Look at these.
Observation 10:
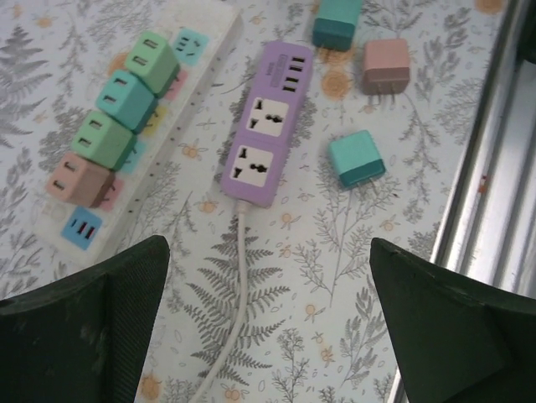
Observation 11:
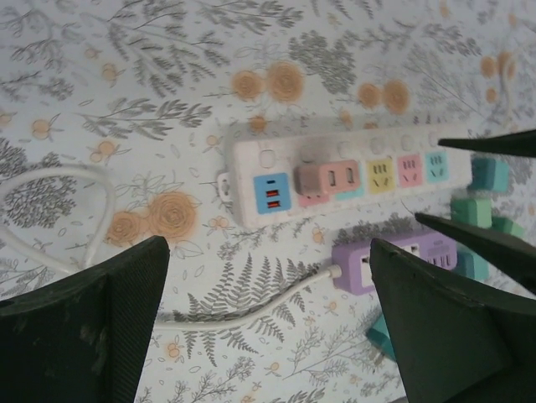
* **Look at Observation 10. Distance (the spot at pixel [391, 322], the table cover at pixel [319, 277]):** 7.5 in.
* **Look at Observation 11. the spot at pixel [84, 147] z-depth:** 10.4 in.
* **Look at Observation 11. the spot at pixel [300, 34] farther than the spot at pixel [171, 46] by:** 1.9 in.
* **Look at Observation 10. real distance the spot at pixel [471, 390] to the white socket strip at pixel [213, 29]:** 13.8 in.
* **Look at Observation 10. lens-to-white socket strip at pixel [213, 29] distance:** 13.1 in.
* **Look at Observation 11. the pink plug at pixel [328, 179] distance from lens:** 10.6 in.
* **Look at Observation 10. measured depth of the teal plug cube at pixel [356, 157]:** 11.7 in.
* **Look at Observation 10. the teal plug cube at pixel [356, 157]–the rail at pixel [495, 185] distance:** 5.3 in.
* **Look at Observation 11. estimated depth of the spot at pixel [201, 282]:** 12.0 in.
